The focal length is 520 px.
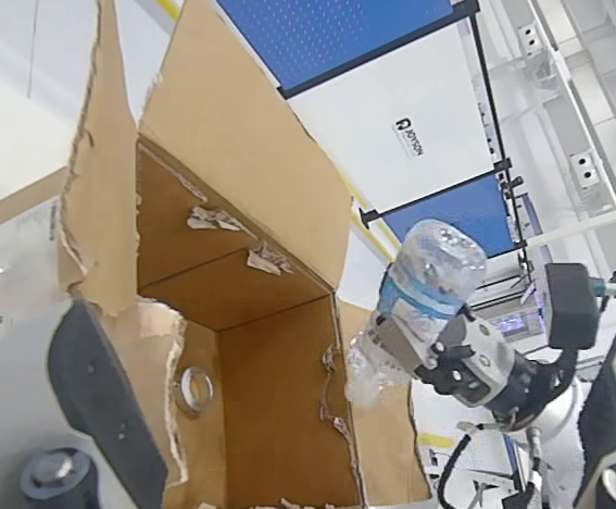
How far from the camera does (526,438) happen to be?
1.329 feet

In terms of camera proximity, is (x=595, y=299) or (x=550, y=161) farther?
(x=550, y=161)

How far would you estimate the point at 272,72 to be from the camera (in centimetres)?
271.5

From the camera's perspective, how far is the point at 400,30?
256.5 centimetres

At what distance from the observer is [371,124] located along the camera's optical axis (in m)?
3.093

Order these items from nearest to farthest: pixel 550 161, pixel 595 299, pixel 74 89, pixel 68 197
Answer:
1. pixel 68 197
2. pixel 595 299
3. pixel 74 89
4. pixel 550 161

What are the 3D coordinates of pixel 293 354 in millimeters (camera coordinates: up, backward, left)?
(-111, -574, 15)

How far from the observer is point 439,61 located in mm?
2737

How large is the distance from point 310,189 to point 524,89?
781.7 cm

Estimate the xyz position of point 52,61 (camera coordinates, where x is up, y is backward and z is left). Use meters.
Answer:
(0.517, -1.502, 0.686)

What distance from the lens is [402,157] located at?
3369 millimetres

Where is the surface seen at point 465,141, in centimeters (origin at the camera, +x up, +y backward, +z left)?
(70.7, -328.9, -99.5)

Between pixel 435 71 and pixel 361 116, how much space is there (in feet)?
1.560

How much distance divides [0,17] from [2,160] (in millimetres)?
1171

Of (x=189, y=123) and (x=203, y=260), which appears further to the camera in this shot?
(x=203, y=260)

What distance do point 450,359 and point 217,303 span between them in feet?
0.911

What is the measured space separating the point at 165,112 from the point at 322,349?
297 mm

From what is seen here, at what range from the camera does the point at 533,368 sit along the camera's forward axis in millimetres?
402

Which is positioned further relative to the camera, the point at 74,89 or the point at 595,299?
the point at 74,89

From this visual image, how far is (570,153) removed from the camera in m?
7.154

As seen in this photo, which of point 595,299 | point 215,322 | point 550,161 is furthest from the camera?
point 550,161

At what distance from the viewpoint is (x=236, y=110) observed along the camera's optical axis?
43.5 centimetres

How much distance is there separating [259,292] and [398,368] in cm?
20.6
